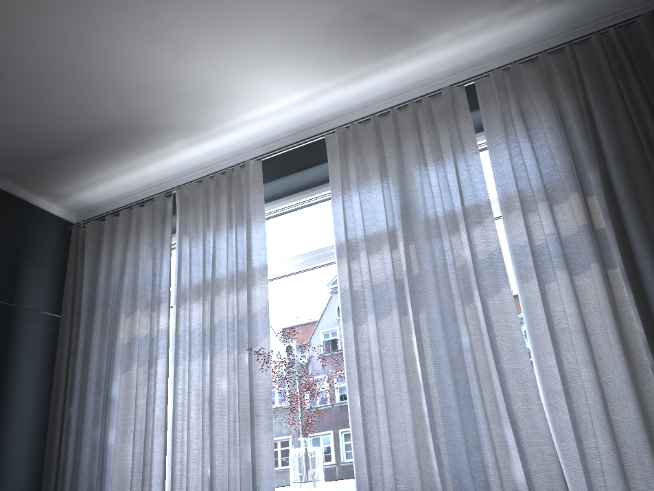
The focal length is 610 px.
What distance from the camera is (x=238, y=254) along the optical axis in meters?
3.51

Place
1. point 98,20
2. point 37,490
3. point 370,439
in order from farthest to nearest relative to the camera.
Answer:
1. point 37,490
2. point 98,20
3. point 370,439

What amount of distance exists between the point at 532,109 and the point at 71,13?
2.27 m

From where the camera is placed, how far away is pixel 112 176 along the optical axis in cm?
420

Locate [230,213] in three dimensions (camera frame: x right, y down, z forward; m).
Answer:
(-0.58, -0.20, 3.68)

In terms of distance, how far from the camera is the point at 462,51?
3355 mm

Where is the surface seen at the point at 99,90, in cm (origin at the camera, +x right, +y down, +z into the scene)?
(-128, -87, 341)

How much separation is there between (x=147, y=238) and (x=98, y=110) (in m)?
0.87

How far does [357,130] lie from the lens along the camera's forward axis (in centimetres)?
346

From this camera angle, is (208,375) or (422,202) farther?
(208,375)

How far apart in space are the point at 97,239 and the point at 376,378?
2.35 meters

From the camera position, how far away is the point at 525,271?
2.75 meters

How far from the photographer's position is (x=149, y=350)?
11.8 feet

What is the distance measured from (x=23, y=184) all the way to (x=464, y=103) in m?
3.01

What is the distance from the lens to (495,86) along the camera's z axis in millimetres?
3125

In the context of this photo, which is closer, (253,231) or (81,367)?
(253,231)

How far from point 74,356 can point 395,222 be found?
2.31m

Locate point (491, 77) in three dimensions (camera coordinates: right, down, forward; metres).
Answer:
(0.85, -0.87, 3.16)

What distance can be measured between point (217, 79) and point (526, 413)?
7.67 ft

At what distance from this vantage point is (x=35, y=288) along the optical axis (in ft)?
13.7

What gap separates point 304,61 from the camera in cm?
332

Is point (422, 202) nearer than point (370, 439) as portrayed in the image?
No

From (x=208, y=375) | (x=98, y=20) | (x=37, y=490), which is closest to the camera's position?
(x=98, y=20)
